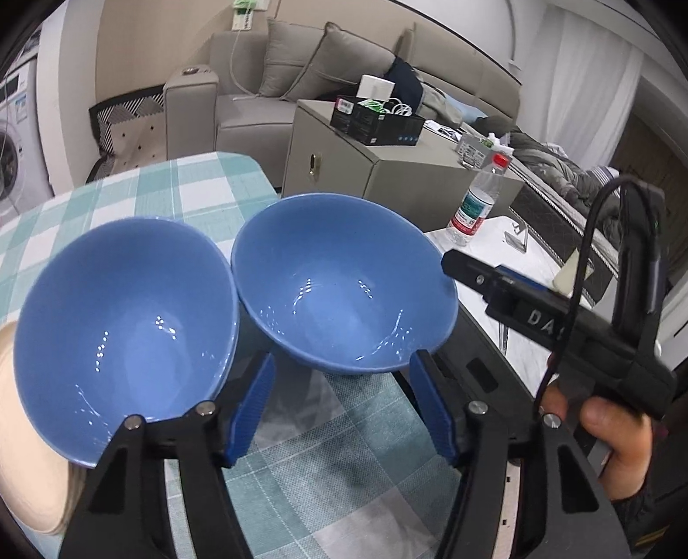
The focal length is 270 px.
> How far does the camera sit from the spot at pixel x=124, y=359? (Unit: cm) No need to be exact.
The camera is 15 cm from the spot at pixel x=124, y=359.
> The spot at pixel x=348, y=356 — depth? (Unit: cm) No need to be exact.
That's 21 cm.
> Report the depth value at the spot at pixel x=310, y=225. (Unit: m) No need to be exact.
0.24 m, roughly.
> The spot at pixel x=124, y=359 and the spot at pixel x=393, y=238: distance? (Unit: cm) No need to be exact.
approx 26 cm
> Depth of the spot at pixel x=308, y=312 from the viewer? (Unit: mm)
Maybe 234 mm.
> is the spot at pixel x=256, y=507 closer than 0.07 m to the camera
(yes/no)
No.
